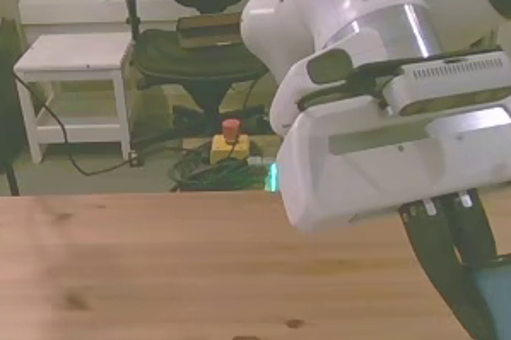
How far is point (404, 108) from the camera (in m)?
0.456
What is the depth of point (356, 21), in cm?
45.4
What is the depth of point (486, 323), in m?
0.419
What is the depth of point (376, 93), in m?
0.457
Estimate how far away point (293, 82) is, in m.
0.434
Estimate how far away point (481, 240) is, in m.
0.439
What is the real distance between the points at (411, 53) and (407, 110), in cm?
3.7
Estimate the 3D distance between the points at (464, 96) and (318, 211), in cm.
14.0
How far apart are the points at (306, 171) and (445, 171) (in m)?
0.096
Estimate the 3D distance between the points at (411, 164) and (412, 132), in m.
0.025
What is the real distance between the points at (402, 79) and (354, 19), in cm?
5.4
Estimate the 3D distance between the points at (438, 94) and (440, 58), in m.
0.023
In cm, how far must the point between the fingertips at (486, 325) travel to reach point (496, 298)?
1.9
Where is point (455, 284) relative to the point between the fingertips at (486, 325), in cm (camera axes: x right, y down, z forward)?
-2.0, -2.6, -0.2
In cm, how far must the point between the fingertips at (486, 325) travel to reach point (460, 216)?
7.2
